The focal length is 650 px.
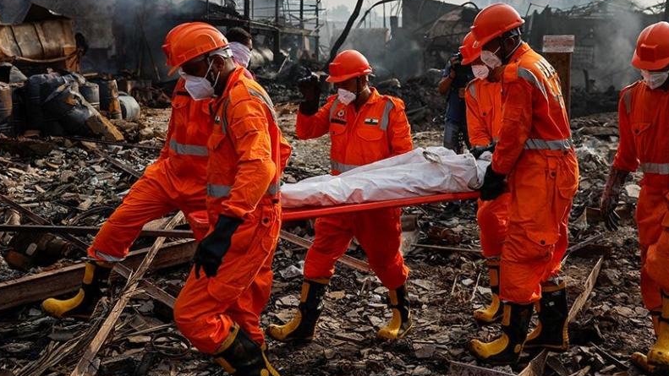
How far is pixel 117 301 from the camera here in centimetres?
348

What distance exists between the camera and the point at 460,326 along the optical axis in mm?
4565

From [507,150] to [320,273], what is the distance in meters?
1.45

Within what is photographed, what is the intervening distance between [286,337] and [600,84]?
74.3 ft

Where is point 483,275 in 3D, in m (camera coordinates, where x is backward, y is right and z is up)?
(-5.55, 1.27, -0.74)

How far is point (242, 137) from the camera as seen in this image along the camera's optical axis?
2.91 metres

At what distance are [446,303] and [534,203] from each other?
1.70 metres

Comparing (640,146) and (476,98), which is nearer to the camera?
(640,146)

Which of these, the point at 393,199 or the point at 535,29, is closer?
the point at 393,199

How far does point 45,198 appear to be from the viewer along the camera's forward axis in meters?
7.58

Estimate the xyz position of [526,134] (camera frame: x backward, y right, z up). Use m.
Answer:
(-3.45, 1.03, 0.29)

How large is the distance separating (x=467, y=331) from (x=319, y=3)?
2395cm

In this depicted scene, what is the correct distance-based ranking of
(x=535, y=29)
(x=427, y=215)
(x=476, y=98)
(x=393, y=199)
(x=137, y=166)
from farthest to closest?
(x=535, y=29)
(x=137, y=166)
(x=427, y=215)
(x=476, y=98)
(x=393, y=199)

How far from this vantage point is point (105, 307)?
4.16 m

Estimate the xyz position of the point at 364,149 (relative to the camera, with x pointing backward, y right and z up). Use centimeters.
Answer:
(-428, 20, 26)

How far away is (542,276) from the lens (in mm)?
3638

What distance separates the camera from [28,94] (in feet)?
35.4

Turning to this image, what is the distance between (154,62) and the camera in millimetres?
21592

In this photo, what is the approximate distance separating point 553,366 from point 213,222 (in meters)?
2.13

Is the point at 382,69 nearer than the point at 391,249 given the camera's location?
No

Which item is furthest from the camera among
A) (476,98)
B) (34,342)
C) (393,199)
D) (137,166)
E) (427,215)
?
(137,166)

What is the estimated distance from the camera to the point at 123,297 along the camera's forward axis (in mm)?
3464

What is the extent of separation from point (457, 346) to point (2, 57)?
12597 millimetres
